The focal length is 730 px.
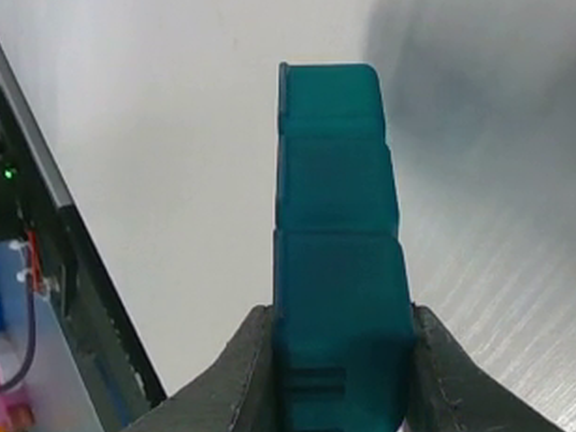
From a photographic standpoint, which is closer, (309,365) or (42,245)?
(309,365)

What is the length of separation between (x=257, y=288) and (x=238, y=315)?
0.025 metres

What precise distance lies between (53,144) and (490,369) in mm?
404

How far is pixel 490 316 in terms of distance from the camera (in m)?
0.176

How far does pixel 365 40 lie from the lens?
7.77 inches

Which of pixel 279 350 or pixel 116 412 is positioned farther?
pixel 116 412

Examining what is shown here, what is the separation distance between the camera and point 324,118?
15.4cm

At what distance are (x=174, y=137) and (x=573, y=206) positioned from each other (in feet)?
0.693

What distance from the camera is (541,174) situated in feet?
0.506

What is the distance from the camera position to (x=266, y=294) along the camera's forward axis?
0.281 m

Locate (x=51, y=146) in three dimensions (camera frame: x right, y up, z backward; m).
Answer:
(-0.160, 0.047, -0.515)

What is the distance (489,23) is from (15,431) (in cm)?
84.3

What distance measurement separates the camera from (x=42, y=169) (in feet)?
1.746

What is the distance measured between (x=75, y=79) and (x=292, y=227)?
0.337m

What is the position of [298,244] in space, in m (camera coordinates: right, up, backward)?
(0.002, -0.005, -0.127)

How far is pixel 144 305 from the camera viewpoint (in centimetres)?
41.3

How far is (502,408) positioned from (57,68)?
0.427 m

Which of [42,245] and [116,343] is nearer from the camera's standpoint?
[116,343]

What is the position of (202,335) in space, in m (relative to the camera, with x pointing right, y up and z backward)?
(-0.039, -0.057, -0.348)

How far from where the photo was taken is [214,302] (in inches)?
12.82

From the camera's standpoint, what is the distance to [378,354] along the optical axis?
0.372 ft

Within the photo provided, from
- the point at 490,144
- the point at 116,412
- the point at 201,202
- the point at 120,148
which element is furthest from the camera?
the point at 116,412

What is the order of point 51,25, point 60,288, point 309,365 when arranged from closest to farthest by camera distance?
point 309,365 → point 51,25 → point 60,288
